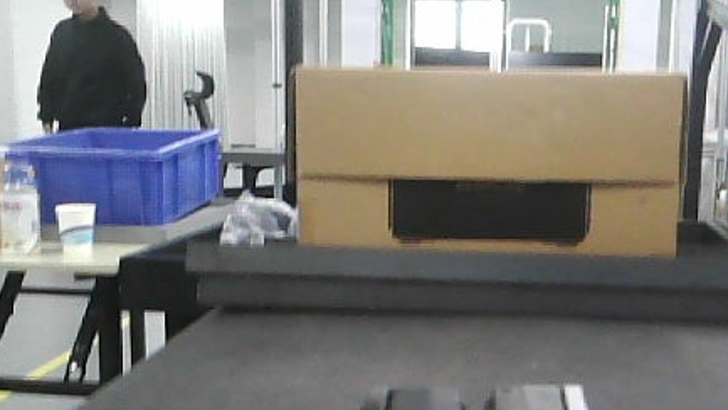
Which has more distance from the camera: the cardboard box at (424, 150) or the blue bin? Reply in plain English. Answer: Comparing the cardboard box at (424, 150) and the blue bin, the more distant object is the blue bin.
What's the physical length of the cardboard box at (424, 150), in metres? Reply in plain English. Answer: Measured end to end, the cardboard box at (424, 150) is approximately 0.45 meters.
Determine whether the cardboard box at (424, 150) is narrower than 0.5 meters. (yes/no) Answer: Yes
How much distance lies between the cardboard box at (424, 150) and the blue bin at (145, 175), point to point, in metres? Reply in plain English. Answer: The real-world distance between the cardboard box at (424, 150) and the blue bin at (145, 175) is approximately 0.81 meters.
